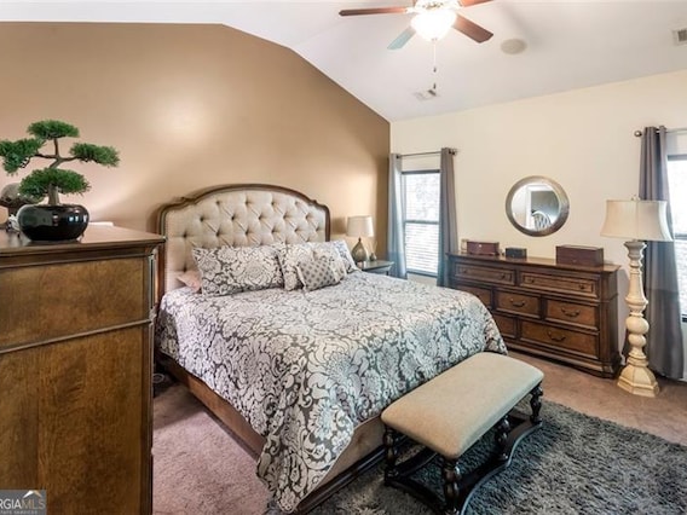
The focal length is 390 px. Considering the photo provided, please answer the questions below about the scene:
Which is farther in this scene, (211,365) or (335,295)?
(335,295)

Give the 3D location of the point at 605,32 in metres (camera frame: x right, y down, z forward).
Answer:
(2.00, -1.72, 2.86)

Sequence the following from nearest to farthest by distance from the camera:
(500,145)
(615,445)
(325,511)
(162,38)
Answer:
(325,511)
(615,445)
(162,38)
(500,145)

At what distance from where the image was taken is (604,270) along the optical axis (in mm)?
3187

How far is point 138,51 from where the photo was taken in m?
3.13

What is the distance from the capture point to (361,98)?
474 centimetres

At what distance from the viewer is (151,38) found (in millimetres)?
3188

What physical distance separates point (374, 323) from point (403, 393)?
421 millimetres

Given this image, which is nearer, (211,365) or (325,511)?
(325,511)

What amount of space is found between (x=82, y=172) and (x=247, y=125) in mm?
1497

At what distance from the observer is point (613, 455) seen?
2.19m

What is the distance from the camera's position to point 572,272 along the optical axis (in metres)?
3.33

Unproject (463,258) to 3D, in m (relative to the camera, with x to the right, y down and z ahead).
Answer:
(1.31, 0.01, 4.11)

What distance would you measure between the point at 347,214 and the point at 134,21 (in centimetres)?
273

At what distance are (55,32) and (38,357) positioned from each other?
269 centimetres

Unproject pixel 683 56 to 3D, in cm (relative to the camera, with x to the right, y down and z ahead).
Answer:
(265, -157, 289)

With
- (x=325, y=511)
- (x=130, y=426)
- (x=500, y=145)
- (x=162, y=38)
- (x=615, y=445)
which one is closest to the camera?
(x=130, y=426)

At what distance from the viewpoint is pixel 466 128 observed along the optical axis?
14.5 ft

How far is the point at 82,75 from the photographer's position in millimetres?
2887

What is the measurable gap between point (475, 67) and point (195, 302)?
3291mm

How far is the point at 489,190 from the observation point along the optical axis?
14.1 feet

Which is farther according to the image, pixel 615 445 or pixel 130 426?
pixel 615 445

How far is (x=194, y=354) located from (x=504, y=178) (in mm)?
3523
